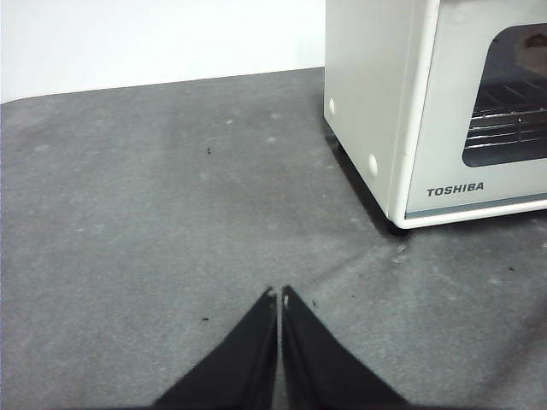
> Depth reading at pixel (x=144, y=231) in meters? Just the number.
0.336
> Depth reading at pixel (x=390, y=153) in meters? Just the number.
0.261
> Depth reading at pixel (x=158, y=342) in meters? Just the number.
0.243
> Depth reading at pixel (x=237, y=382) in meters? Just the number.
0.073
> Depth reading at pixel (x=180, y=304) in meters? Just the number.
0.267
